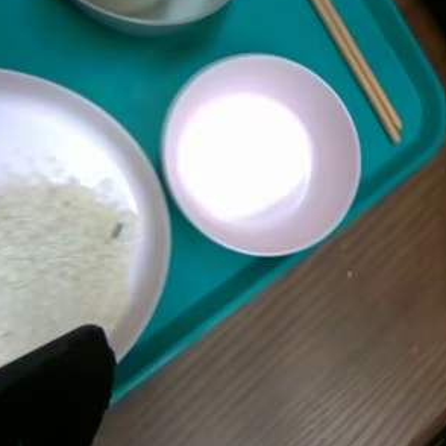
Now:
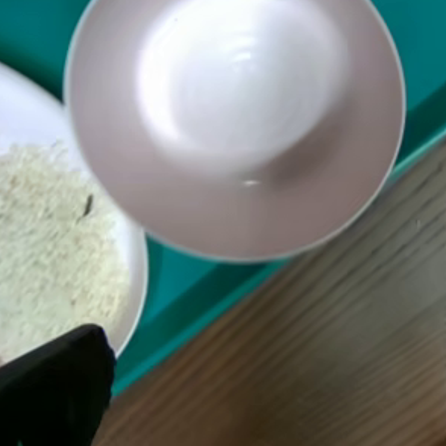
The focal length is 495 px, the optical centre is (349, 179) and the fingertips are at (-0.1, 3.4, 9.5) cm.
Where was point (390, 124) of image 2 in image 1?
[348, 182]
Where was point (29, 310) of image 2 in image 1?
[40, 318]
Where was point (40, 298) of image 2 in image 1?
[54, 305]
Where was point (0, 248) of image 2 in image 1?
[41, 252]
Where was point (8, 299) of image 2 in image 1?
[26, 303]
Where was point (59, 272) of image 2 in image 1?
[77, 284]
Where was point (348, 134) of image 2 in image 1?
[319, 187]
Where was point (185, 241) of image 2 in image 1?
[223, 238]
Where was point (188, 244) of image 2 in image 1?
[226, 241]
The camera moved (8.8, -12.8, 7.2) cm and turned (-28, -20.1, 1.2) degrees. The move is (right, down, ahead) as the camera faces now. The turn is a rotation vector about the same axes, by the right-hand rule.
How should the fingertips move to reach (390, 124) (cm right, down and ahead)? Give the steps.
Match in image 1: (348, 182)
Lens distortion: small
With the camera's turn undone = (348, 182) rotated by (28, 20.1, -1.2) degrees = (543, -95)
Disparity in y = -95 - 124 = -219 px
Pixels from centre = -95 - 179 = -274 px
Depth = (focal length * move down - pixels from centre * move ahead) / disparity = (495 * (-12.8) - (-274) * 7.2) / (-219) = (-6336 - (-1972.8)) / (-219) = -4363.2 / (-219) = 19.9 cm
Right of the camera = (x - centre x) * depth / focal length = (390 - 349) * 19.9 / 495 = 1.6 cm
Down from the camera = (y - centre y) * depth / focal length = (124 - 179) * 19.9 / 495 = -2.2 cm
From the fingertips = (right, down, depth) - fingertips = (1.6, -2.2, 19.9) - (-0.1, 3.4, 9.5) = (1.7, -5.6, 10.4) cm
Between the fingers? no
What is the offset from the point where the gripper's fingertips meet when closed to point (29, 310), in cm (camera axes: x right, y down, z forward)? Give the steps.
Match in image 1: (40, 318)
Lens distortion: small
With the camera's turn undone = (40, 318) rotated by (28, 20.1, -1.2) degrees = (250, 70)
Disparity in y = 70 - 310 = -240 px
Pixels from centre = 70 - 179 = -109 px
Depth = (focal length * move down - pixels from centre * move ahead) / disparity = (495 * (-12.8) - (-109) * 7.2) / (-240) = (-6336 - (-784.8)) / (-240) = -5551.2 / (-240) = 23.1 cm
Right of the camera ~ -15.1 cm
Down from the camera ~ 6.2 cm
From the fingertips = (right, down, depth) - fingertips = (-15.1, 6.2, 23.1) - (-0.1, 3.4, 9.5) = (-15.0, 2.8, 13.6) cm
Between the fingers? no
